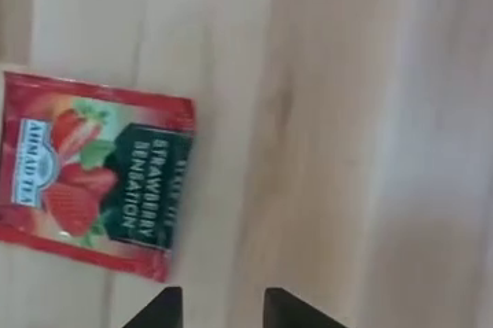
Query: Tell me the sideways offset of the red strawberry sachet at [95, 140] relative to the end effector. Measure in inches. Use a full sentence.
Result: The arm's lateral step to align the jaws with the red strawberry sachet at [95, 140] is 1.7 inches to the left.
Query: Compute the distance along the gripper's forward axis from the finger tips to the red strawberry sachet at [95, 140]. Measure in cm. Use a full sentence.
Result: The red strawberry sachet at [95, 140] lies ahead of the gripper tips, along the gripper axis, by 6.7 centimetres.
